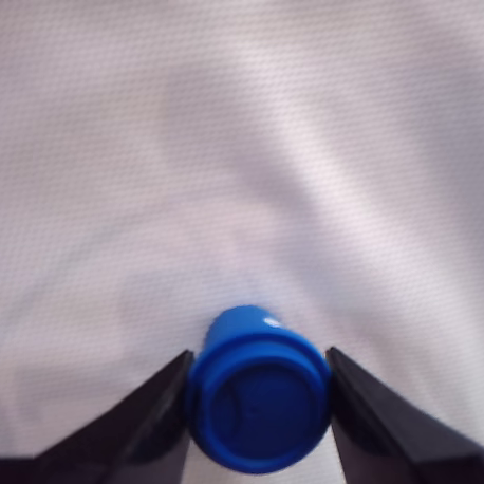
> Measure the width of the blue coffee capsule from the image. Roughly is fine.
34 millimetres.
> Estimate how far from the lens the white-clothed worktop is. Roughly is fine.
141 millimetres.
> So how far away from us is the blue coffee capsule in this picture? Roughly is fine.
107 millimetres.
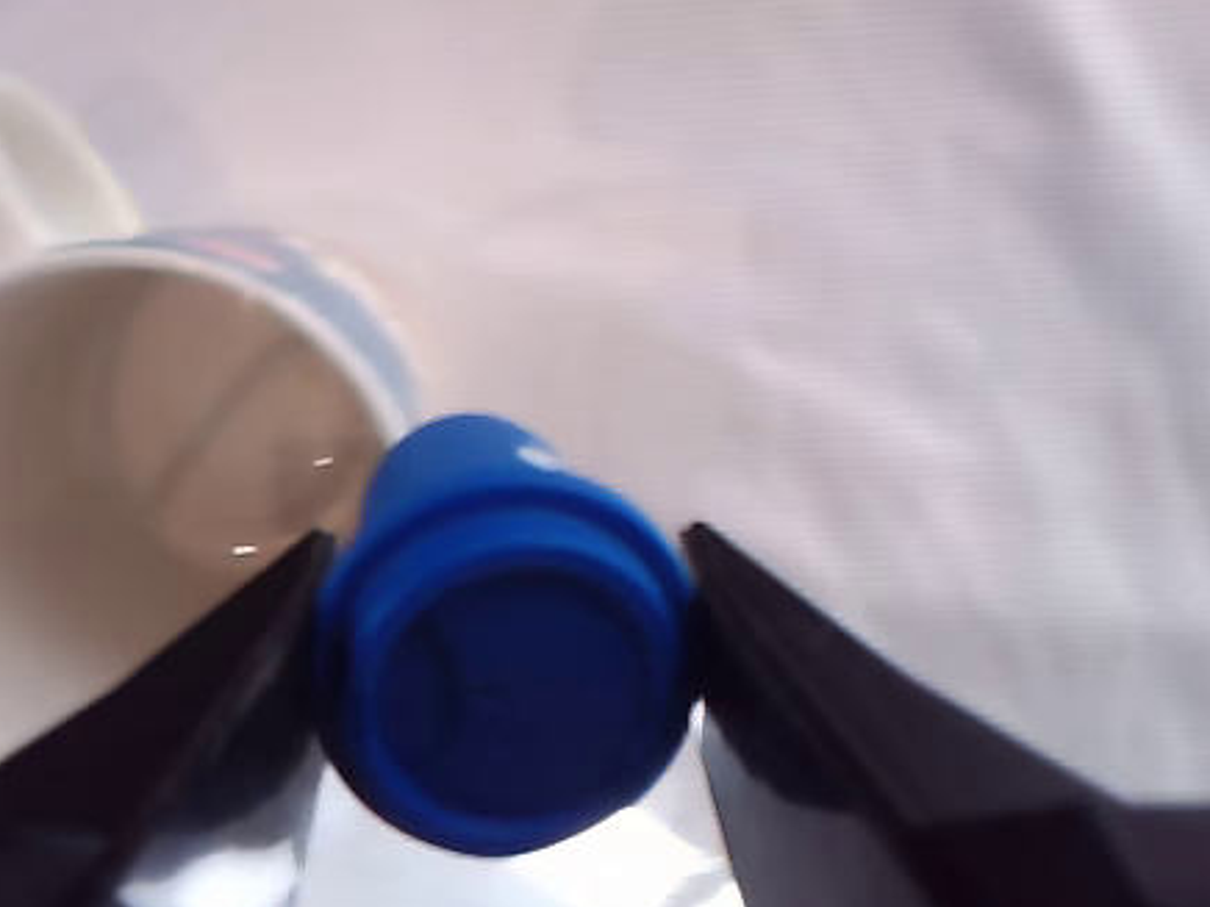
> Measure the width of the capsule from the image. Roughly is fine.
33 millimetres.
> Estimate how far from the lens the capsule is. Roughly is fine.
104 millimetres.
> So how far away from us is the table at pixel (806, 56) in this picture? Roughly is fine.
240 millimetres.
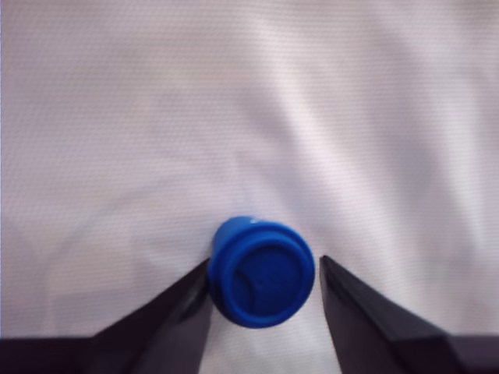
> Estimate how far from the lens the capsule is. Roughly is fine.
110 millimetres.
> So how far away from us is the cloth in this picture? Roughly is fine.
148 millimetres.
